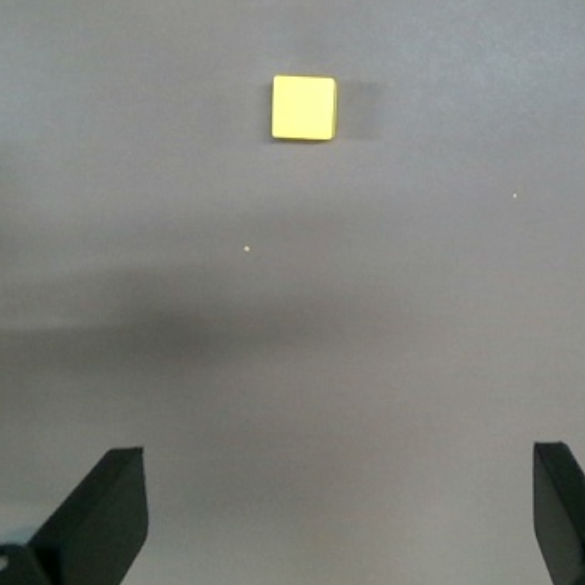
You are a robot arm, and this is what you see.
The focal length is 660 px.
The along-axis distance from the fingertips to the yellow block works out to 379 mm.
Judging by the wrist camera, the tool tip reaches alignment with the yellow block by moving up.
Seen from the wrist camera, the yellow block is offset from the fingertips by 48 mm to the left.
